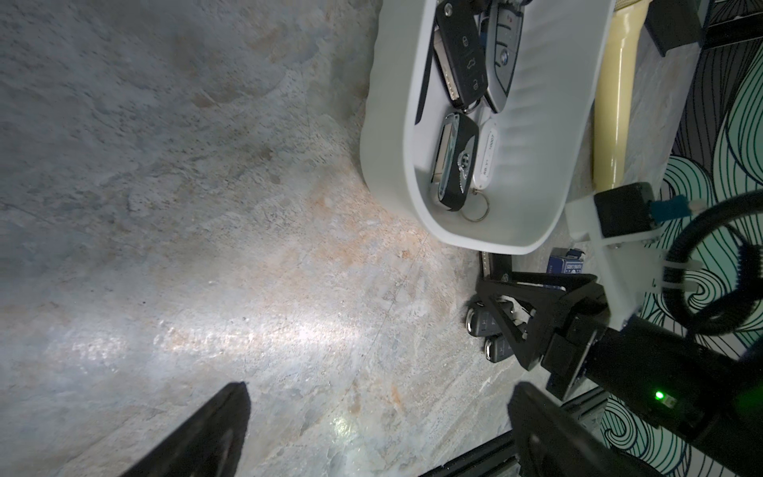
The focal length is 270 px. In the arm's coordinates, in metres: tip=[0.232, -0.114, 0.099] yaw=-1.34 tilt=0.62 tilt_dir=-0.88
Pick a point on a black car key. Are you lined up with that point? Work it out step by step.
Black car key: at (459, 52)
Spot straight below the gripper: (299, 300)
Offset right in the image ≈ 0.113 m
Offset up in the image ≈ 0.150 m
Image right, in the arm's axes = (cos(yaw), sin(yaw)) = (cos(-1.34), sin(-1.34)) = (0.229, -0.973)
Image up, in the arm's axes = (-sin(yaw), cos(yaw)) = (0.973, 0.229)
Move = offset right × image right + offset up × image up = 0.113 × (0.229, -0.973) + 0.150 × (0.973, 0.229) = (0.172, -0.076) m
Goal = tip + move = (0.232, -0.114) + (0.172, -0.076) = (0.404, -0.190) m
Length of the move = √(0.172² + (-0.076)²) = 0.188 m
Lined up (within 0.02 m)? 0.188 ≥ 0.02, so no
